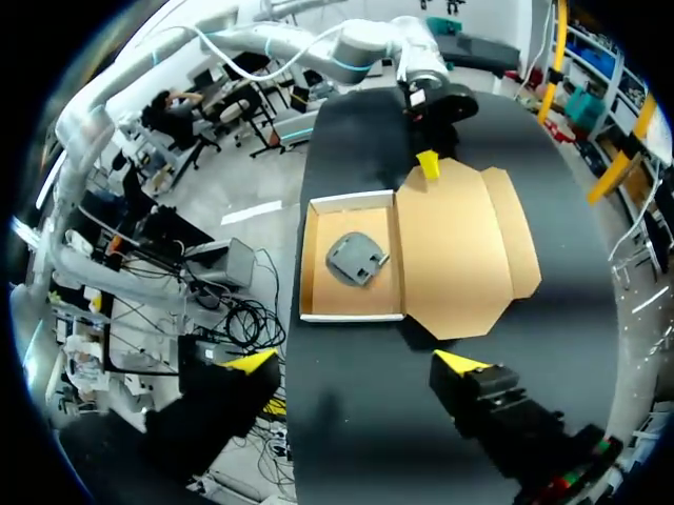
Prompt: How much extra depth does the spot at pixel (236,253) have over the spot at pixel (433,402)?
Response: 78 cm

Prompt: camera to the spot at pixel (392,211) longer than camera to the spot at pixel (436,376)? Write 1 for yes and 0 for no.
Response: 1

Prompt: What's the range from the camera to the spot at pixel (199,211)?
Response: 170 cm

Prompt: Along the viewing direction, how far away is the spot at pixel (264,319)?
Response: 105 cm

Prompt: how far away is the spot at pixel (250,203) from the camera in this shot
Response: 153 cm

